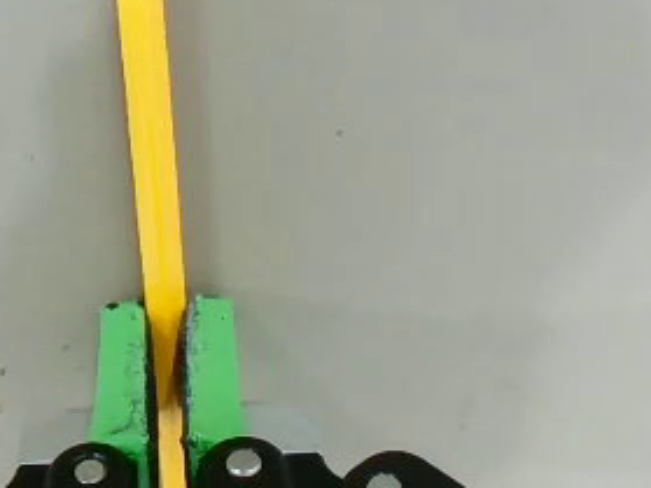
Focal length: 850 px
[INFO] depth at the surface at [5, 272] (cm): 13.9
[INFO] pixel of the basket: Not in this picture.
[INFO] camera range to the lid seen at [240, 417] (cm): Not in frame.
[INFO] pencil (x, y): [141, 12]
